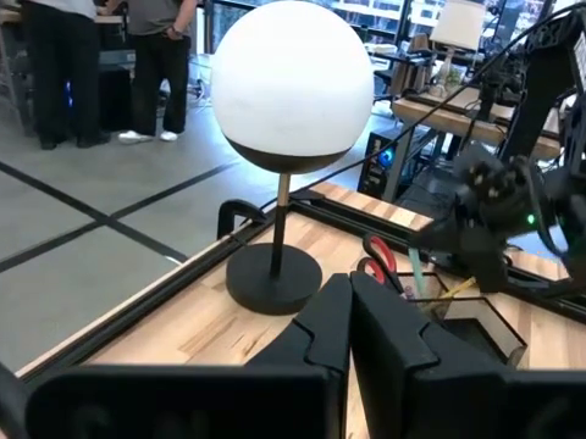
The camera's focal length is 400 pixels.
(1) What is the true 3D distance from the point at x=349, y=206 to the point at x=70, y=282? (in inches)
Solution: Approximately 60.0 inches.
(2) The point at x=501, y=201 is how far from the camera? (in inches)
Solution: Around 15.0 inches.
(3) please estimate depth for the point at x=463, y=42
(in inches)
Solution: I'd estimate 84.3 inches.
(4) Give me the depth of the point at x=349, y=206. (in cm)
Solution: 87.7 centimetres from the camera.
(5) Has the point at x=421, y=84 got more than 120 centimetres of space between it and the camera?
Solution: Yes.
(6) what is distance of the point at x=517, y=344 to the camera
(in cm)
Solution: The camera is 52.2 centimetres from the point at x=517, y=344.
